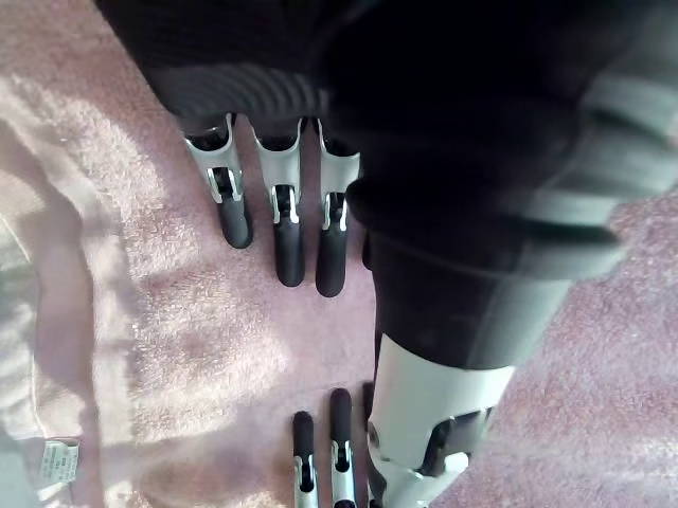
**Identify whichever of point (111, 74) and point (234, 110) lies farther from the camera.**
Point (111, 74)

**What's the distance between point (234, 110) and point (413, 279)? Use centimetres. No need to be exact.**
6 cm

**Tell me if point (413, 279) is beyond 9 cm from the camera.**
No

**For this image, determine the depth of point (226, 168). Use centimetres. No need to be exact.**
12 cm

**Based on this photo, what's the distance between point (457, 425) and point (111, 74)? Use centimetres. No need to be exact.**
17 cm

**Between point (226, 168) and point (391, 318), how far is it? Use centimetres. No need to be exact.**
9 cm

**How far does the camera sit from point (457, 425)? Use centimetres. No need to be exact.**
8 cm

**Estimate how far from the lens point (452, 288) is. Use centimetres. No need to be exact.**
6 cm

